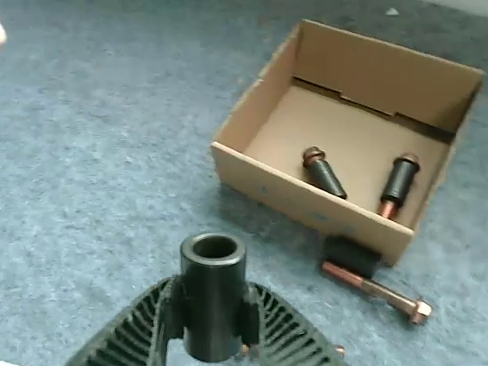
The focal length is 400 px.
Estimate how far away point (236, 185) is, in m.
0.322
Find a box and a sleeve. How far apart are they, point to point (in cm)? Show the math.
Box: pixel (300, 191), depth ≈ 27.2 cm
Sleeve: pixel (212, 293), depth ≈ 10.6 cm
Offset in the image plane ≈ 6.1 cm
Depth offset = 27.2 − 10.6 = 16.6 cm
Distance = √(offset in the image plane² + depth offset²) = √(6.1² + 16.6²) = 17.7 cm
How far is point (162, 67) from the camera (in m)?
0.415
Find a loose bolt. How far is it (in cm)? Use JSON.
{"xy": [375, 291], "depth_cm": 26.9}
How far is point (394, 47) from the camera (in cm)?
31.7
